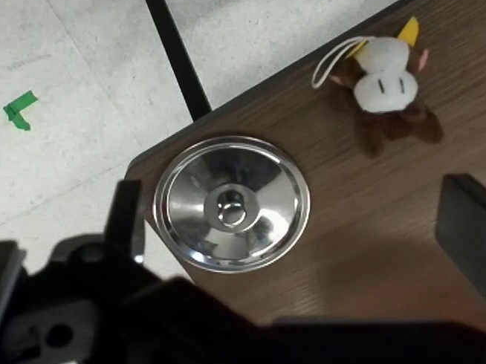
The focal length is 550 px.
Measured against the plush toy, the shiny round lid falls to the left in the image.
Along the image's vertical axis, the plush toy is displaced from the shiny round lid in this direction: up.
